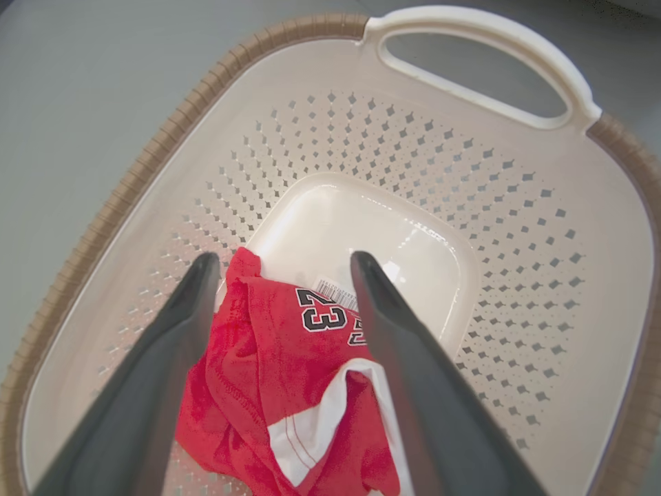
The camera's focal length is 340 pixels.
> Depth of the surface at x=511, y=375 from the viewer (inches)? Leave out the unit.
7.8
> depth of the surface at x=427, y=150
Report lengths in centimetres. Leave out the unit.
23.0
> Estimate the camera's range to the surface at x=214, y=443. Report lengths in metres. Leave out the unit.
0.207
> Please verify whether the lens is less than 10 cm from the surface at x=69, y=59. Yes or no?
No.
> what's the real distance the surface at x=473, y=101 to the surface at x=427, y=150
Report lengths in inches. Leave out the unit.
2.0
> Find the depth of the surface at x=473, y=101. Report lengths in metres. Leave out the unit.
0.182
